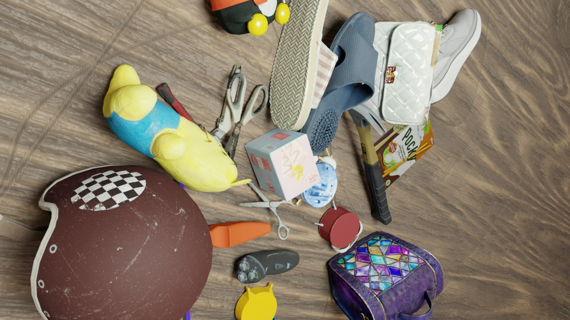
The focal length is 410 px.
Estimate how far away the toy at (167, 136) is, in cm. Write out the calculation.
Opposite edges: (114, 70), (246, 184)
True size parallel to the image plane ≈ 24.0 cm
Size in pixels = √((246 − 114)² + (184 − 70)²) = 174 px
Distance from the camera = focal length × true size ÷ size in pixels = 410 × 24.0 ÷ 174 = 56.6 cm
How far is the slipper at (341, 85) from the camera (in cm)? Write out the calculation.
Opposite edges: (368, 14), (318, 155)
True size parallel to the image plane ≈ 26.1 cm
Size in pixels = √((368 − 318)² + (155 − 14)²) = 150 px
Distance from the camera = focal length × true size ÷ size in pixels = 410 × 26.1 ÷ 150 = 71.3 cm
